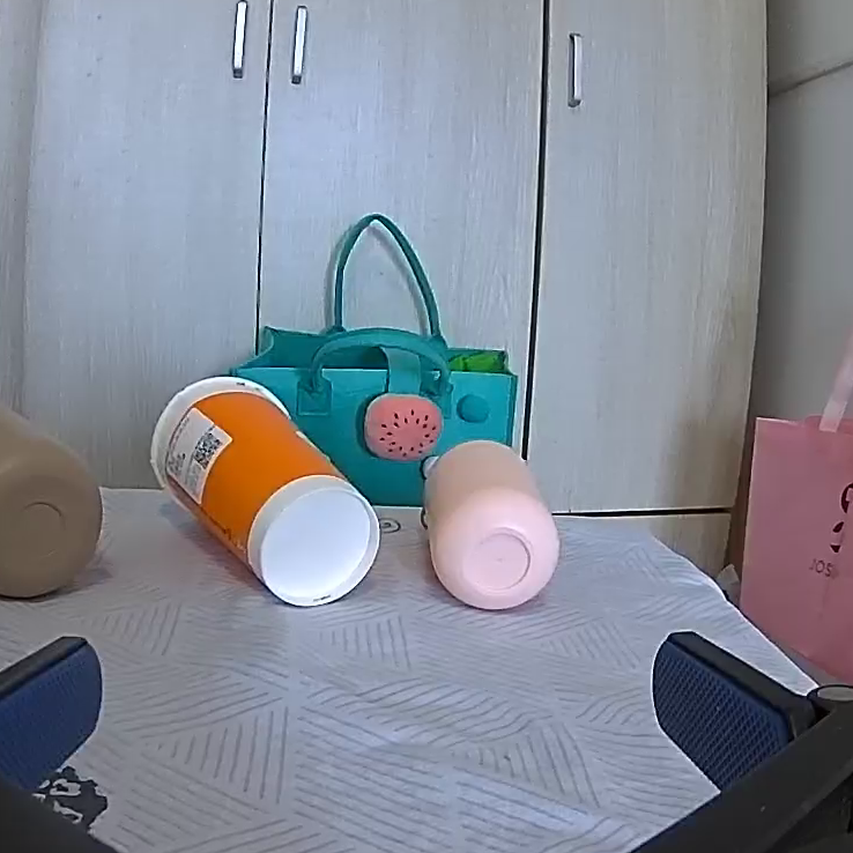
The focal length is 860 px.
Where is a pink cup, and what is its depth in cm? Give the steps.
Pixel: (488, 525)
Edge pixels: (426, 534), (552, 516)
Size in pixels = sqrt((552 - 426)^2 + (534 - 516)^2) = 127 px
True size ≈ 5.8 cm
Distance from the camera = focal length * true size / size in pixels = 860 * 5.8 / 127 = 39.3 cm
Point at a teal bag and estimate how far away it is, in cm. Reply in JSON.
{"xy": [376, 395], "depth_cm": 86.8}
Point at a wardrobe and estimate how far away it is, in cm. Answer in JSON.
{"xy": [376, 49], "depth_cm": 98.3}
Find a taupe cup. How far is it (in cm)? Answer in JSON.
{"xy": [6, 496], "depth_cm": 34.4}
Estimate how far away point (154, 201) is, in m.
0.985
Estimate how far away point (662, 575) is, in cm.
44.9
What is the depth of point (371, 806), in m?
0.242
